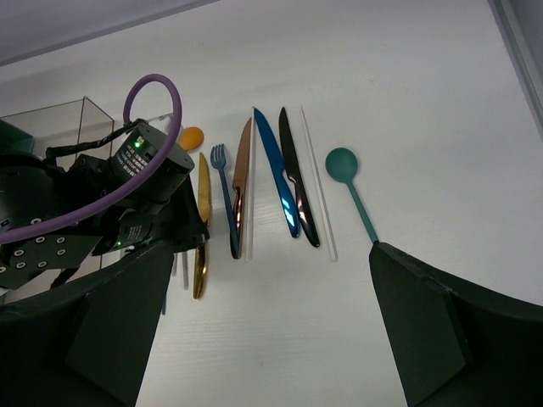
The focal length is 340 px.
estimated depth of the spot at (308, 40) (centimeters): 52.9
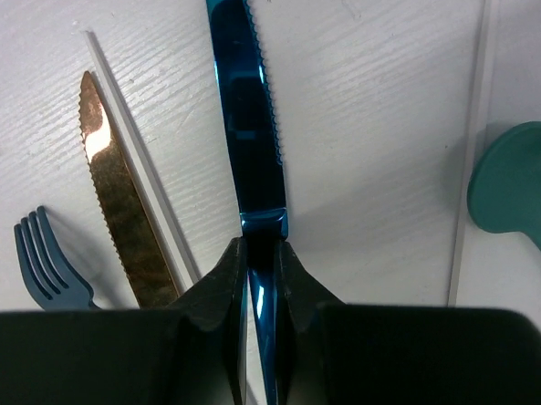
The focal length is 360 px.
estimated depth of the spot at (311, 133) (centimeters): 14.0
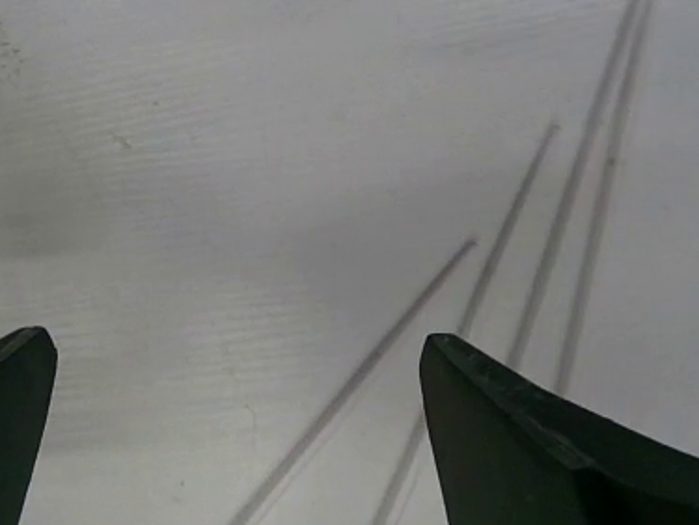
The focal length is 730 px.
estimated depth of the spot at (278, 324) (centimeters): 25.1
